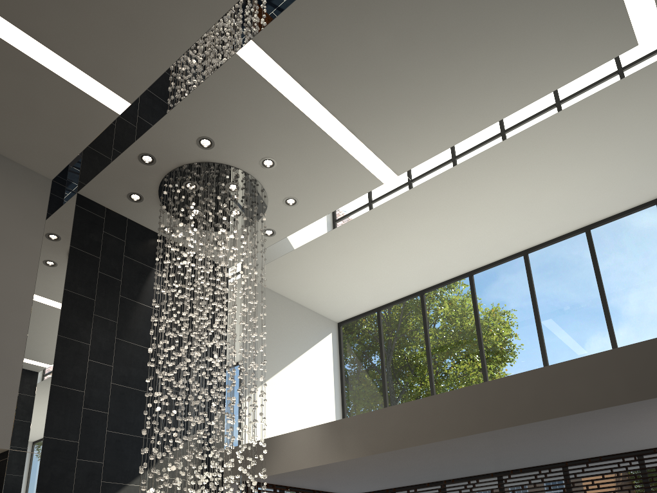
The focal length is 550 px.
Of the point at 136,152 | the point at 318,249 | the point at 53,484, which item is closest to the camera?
the point at 53,484

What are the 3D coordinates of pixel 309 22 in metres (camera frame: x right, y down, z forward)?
(-0.16, -1.83, 5.25)

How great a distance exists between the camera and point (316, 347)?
935 cm

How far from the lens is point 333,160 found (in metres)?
6.63

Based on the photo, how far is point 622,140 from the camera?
6.56 metres

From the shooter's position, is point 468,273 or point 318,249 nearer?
point 318,249

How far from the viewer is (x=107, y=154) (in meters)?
6.41

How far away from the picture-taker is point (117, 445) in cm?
582

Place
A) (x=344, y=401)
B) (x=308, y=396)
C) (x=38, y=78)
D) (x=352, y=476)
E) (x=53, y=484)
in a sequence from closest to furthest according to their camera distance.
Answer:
(x=53, y=484) → (x=38, y=78) → (x=352, y=476) → (x=308, y=396) → (x=344, y=401)

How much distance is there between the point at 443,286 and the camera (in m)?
9.01

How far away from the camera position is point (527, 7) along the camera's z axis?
522 centimetres

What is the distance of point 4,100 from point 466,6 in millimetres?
4317

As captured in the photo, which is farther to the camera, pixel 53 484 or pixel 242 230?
pixel 242 230

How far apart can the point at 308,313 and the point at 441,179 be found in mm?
3628

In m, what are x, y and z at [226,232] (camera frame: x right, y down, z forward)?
(-1.10, -0.14, 6.16)

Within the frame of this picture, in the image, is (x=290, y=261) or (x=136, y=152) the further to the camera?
(x=290, y=261)

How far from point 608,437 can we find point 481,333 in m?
2.86

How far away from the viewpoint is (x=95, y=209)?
700cm

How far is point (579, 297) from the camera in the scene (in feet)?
24.6

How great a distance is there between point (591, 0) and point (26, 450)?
6.44m

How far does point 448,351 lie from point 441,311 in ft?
2.29

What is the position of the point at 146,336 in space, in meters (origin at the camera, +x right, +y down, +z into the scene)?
(-2.24, 1.09, 6.75)

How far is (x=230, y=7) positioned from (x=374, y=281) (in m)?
4.78
